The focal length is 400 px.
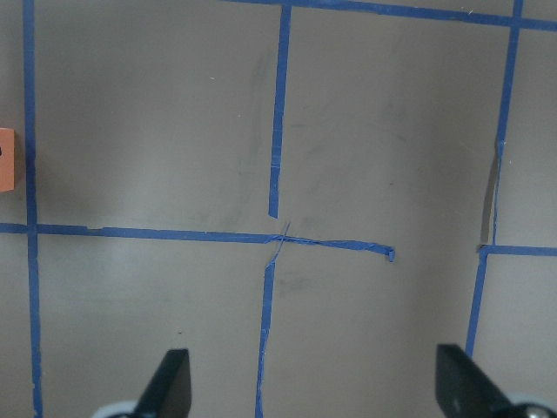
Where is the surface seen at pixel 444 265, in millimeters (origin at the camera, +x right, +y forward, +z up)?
(184, 455, -63)

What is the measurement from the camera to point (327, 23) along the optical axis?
1.322ft

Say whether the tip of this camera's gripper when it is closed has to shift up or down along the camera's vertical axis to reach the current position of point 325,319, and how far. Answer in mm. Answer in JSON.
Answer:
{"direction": "down", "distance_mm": 66}

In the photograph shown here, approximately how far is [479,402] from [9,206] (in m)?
0.452

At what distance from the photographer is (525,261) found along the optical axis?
461mm

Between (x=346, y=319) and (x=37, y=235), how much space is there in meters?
0.343

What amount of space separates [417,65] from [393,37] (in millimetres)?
38

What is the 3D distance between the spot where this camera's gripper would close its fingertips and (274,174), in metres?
0.282

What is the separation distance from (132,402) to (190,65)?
1.231 feet

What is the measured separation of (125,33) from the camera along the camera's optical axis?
0.391 meters

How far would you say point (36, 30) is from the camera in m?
0.385

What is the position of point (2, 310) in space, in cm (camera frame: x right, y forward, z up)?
(-29.8, 43.1, -10.9)

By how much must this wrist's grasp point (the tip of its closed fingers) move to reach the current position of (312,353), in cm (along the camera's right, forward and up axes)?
(2.5, 30.3, -10.7)

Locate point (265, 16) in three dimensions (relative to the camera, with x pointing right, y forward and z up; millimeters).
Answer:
(-14, 398, 190)

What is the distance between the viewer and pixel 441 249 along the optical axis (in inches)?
17.78

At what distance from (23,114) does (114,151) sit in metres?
0.093

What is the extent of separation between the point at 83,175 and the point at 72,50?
122 millimetres

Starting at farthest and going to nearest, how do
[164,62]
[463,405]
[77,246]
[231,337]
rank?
1. [231,337]
2. [77,246]
3. [164,62]
4. [463,405]

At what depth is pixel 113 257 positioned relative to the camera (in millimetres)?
429

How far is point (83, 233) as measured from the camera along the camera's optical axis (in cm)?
42.3

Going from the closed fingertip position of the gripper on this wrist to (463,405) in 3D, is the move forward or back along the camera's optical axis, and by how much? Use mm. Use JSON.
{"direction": "back", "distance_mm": 37}

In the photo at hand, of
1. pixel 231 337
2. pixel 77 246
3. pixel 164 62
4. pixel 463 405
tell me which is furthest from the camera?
pixel 231 337

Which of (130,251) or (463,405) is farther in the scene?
(130,251)

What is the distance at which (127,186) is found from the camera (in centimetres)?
41.7

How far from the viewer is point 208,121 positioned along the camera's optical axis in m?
0.411

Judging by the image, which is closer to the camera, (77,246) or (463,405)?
(463,405)
